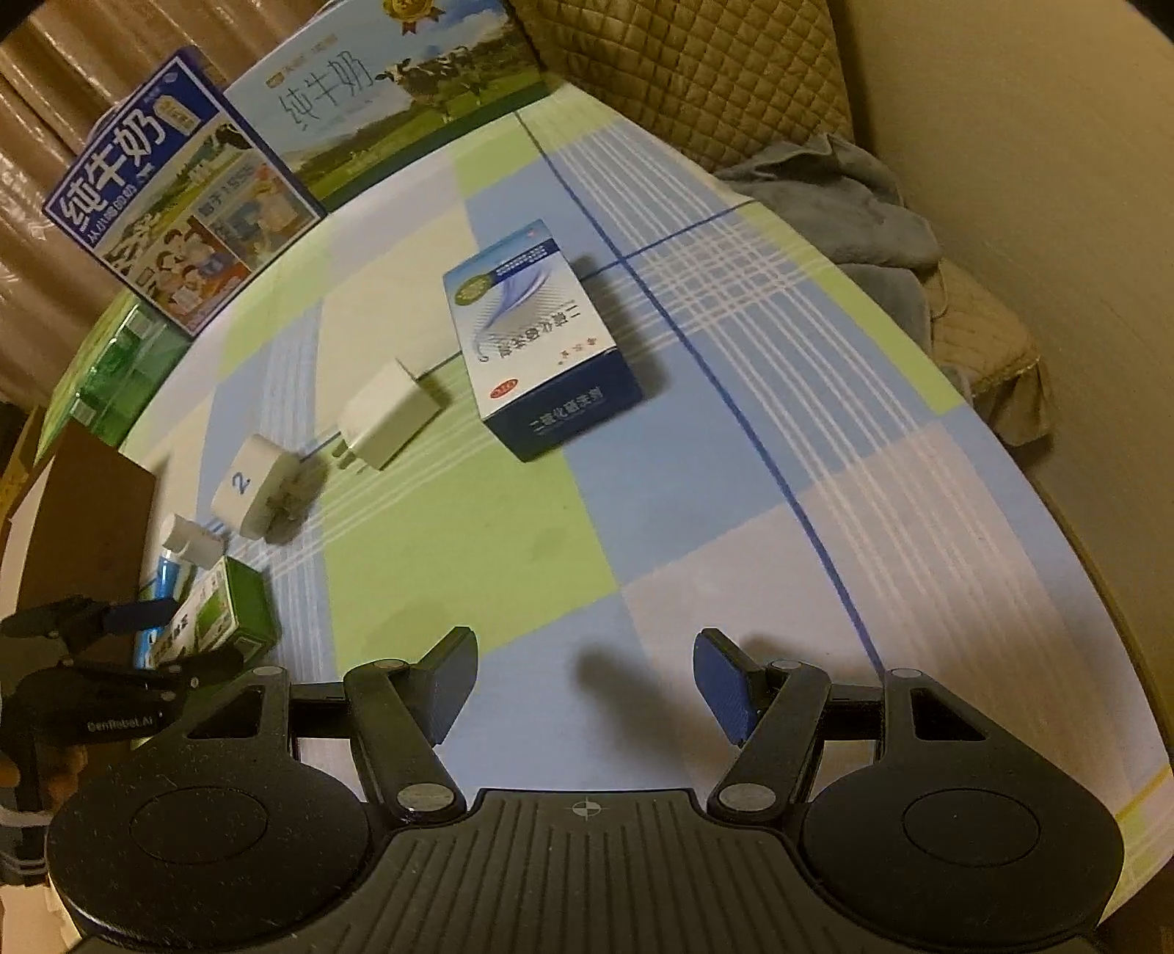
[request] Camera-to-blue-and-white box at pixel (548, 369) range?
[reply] 0.222 m
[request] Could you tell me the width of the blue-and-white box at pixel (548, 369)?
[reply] 0.063 m
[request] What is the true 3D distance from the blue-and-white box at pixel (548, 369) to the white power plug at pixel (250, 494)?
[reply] 0.192 m
